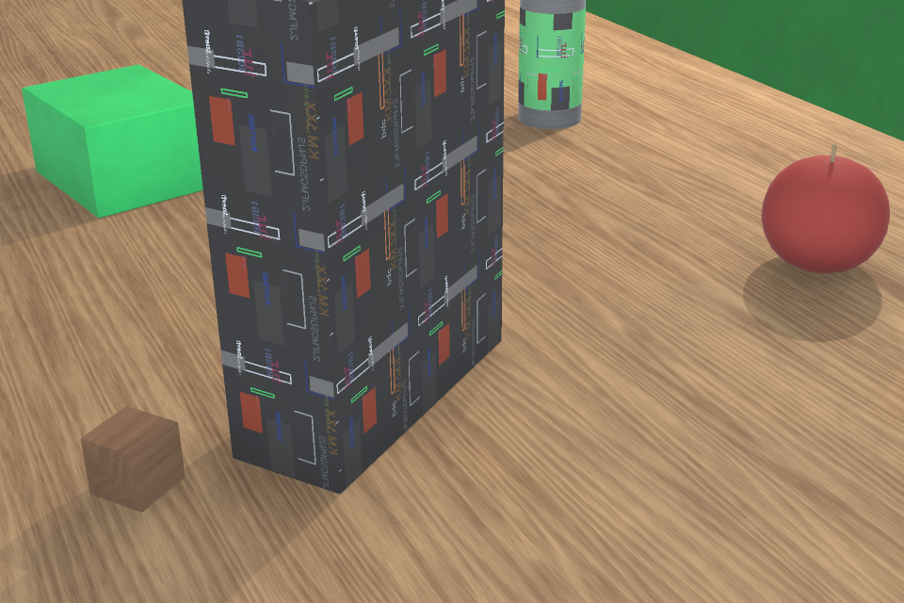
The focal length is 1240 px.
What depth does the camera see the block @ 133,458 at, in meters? 0.52
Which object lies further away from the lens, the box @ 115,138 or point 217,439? box @ 115,138
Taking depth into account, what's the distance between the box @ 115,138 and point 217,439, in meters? 0.30
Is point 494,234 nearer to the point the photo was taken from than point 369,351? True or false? False
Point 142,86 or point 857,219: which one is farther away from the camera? point 142,86
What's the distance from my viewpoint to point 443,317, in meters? 0.59
